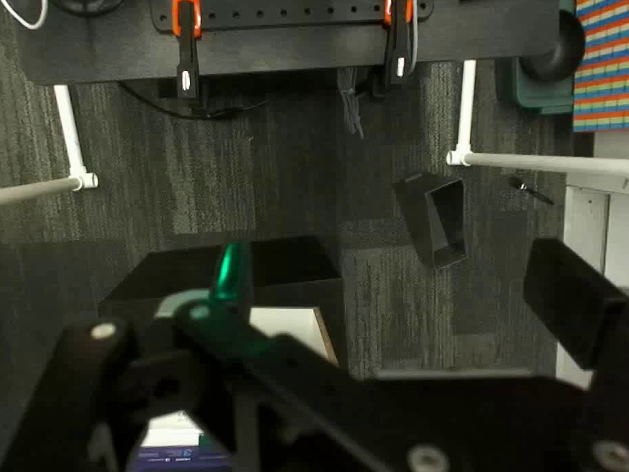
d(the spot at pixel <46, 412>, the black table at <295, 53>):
61.2 centimetres
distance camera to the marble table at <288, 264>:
marble table not visible
